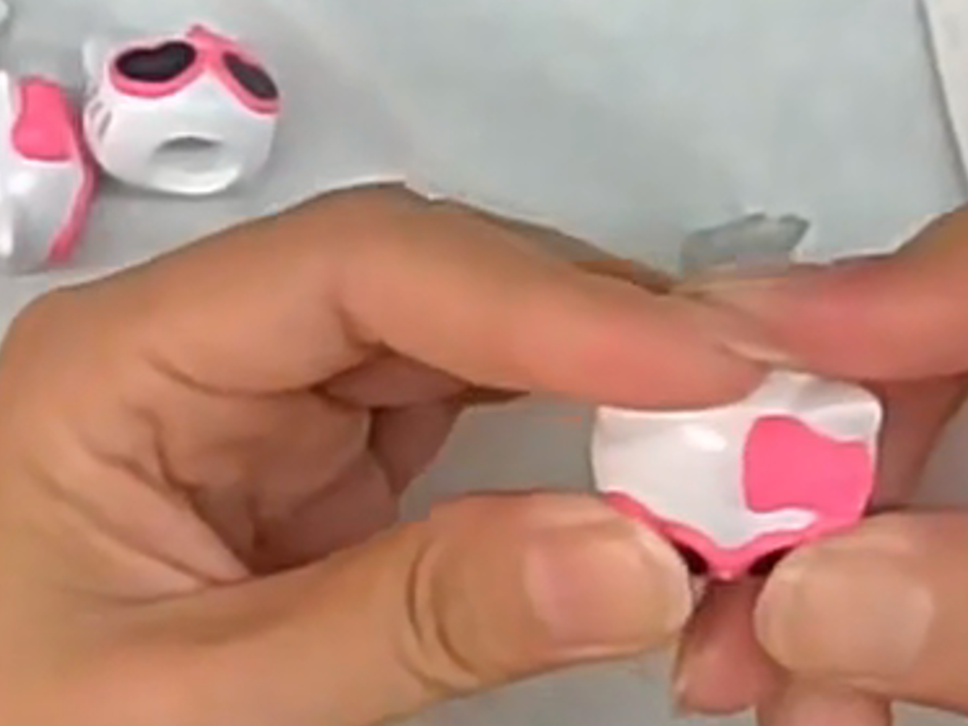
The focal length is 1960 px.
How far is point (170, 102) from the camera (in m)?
0.255
